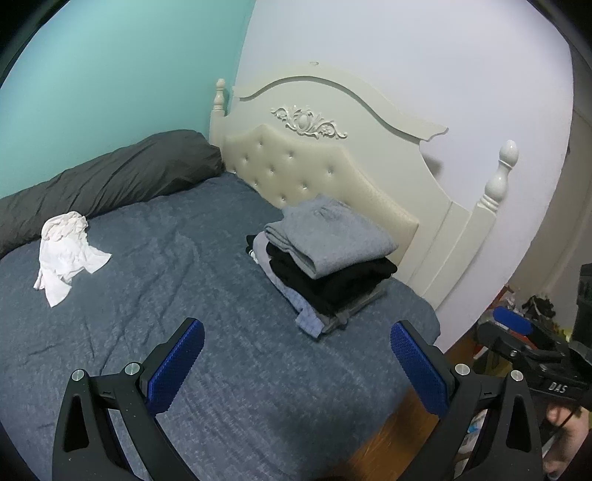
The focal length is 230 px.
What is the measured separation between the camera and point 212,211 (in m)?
0.902

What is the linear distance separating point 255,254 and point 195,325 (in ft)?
1.914

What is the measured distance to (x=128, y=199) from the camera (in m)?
0.794

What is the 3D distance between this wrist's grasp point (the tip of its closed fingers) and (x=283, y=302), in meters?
0.478

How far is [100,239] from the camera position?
0.625m

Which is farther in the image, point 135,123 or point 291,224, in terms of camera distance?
point 135,123

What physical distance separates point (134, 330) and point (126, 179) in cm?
69.6

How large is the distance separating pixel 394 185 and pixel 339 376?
554mm

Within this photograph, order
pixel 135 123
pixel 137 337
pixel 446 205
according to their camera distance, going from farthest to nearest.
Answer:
pixel 135 123 → pixel 446 205 → pixel 137 337

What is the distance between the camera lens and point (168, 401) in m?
0.068

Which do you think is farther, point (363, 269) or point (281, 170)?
point (281, 170)

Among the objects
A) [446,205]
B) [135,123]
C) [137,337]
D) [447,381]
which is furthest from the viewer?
[135,123]

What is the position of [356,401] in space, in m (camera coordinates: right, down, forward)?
(0.126, 0.316, 0.390)

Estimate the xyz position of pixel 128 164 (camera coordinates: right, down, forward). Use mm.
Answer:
(-761, -395, 767)

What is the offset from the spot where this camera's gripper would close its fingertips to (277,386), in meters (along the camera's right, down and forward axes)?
(-0.038, 0.245, 0.280)

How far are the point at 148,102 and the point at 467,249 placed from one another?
152.2 cm

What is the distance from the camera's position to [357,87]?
562 millimetres

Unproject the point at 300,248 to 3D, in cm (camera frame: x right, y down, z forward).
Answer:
(0.9, -0.5, 43.1)

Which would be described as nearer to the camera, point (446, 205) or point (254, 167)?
point (446, 205)

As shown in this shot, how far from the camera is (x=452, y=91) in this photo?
43.6 cm

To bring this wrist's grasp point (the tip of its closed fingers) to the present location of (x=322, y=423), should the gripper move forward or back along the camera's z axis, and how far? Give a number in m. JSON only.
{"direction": "forward", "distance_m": 0.218}

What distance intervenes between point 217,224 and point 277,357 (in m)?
0.575

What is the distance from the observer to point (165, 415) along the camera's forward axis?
304mm

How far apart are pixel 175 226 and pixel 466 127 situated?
106.3 cm

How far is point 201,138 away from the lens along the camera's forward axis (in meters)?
1.007

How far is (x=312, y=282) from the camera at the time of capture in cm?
46.5

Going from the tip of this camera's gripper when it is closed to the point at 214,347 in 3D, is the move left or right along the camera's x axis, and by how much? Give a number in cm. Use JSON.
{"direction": "left", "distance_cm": 18.7}
